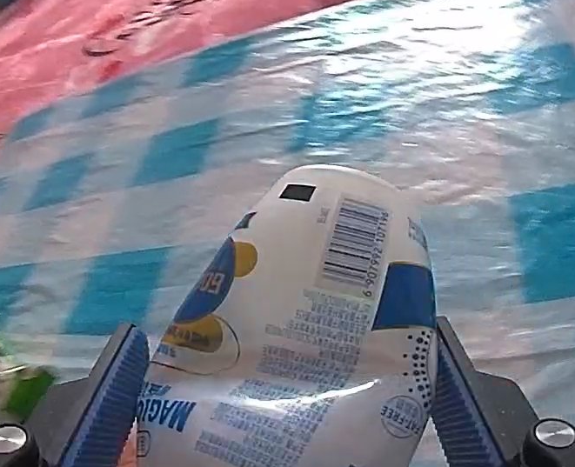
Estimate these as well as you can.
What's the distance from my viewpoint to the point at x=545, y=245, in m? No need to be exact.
Approximately 0.19 m.
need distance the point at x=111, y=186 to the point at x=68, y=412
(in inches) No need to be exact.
~11 in
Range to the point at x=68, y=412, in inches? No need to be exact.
It's roughly 3 in from the lens.
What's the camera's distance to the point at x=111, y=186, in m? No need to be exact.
That's 0.35 m.
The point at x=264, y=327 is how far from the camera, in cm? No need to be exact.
Estimated at 10 cm.
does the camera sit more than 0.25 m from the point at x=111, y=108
Yes.
